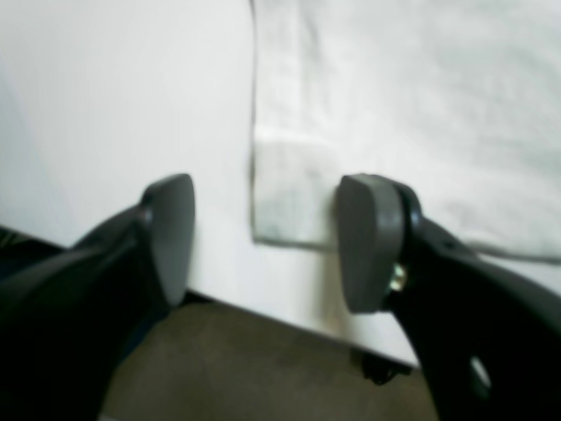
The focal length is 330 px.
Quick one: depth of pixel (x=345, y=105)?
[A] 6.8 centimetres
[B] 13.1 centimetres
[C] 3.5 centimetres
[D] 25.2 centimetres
B
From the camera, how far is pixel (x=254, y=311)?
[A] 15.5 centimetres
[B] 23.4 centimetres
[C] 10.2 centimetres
A
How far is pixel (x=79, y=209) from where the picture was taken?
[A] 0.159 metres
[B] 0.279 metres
A
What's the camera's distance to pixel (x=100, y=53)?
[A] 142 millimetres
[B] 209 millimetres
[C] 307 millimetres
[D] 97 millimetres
A
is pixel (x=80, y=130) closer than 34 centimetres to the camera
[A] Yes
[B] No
A
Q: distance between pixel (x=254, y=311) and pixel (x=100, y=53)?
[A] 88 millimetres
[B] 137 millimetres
B
